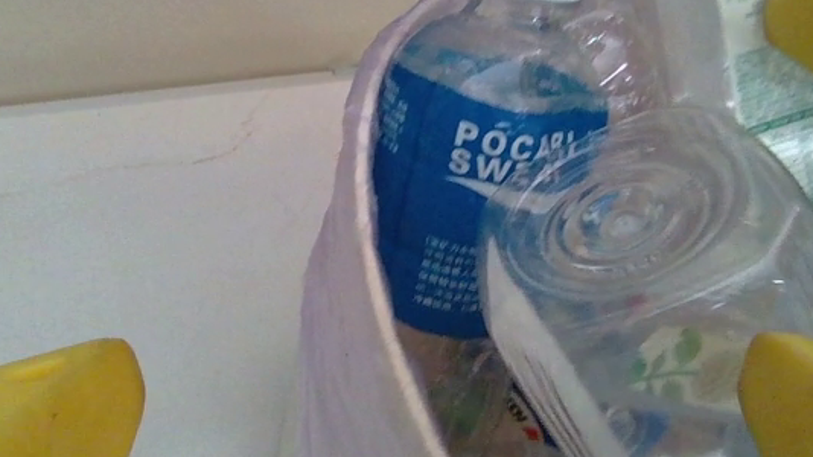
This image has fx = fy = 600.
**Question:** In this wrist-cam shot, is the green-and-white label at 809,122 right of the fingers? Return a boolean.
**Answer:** true

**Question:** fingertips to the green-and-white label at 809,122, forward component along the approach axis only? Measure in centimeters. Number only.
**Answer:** 11.1

